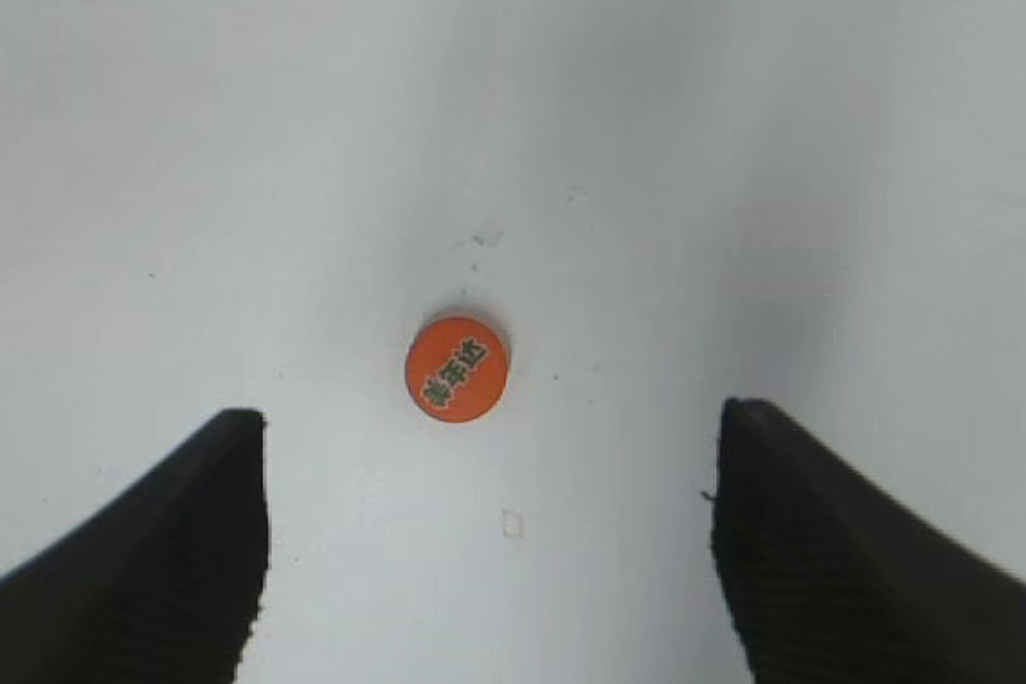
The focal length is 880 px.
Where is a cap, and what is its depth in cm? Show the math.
Pixel: (458, 362)
Opposite edges: (443, 422), (470, 315)
Span in pixels = √((470 - 443)² + (422 - 315)²) = 110 px
Real span ≈ 3.0 cm
Distance = focal length × real span / span in pixels = 880 × 3.0 / 110 = 24.0 cm
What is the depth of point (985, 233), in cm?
24.9
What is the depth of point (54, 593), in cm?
7.7
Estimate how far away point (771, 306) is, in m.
0.250
